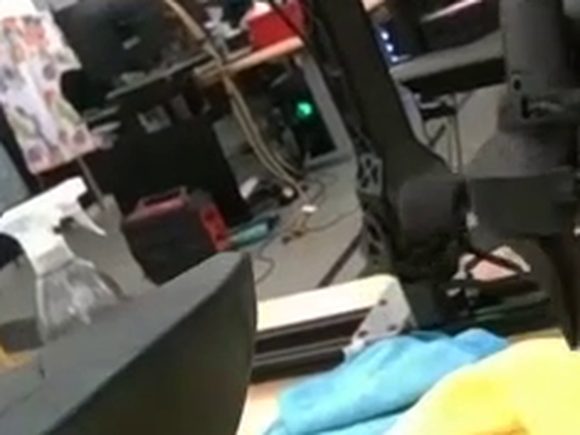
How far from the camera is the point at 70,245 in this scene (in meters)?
0.75

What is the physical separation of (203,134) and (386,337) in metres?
3.79

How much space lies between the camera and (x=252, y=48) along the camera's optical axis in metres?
4.70

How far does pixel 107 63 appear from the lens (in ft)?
15.15

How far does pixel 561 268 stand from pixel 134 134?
4296 mm

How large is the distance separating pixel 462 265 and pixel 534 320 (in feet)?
0.39

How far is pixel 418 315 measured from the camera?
0.69 meters

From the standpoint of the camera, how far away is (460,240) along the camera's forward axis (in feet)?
2.21

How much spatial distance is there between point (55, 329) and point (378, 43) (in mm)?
372

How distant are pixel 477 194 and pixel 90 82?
4.47 m

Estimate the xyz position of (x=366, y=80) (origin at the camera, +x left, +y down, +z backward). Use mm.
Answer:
(-62, -109, -629)

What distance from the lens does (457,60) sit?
1124 millimetres

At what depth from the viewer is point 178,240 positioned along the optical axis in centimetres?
421.6

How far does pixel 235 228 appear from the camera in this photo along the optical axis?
4418 mm

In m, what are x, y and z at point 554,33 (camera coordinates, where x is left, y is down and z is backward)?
(-0.127, -0.089, -0.366)

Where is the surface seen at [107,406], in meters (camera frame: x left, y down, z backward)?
(0.015, 0.016, -0.074)

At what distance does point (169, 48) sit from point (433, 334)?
4.21 meters

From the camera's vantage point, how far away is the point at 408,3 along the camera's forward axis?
45.87 inches
